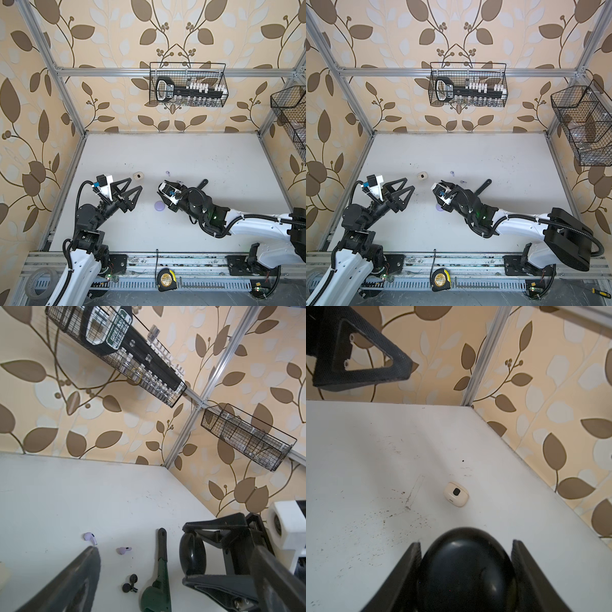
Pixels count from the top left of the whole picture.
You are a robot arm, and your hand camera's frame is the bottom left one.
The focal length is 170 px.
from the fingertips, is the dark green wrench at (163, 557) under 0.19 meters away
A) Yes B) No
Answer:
B
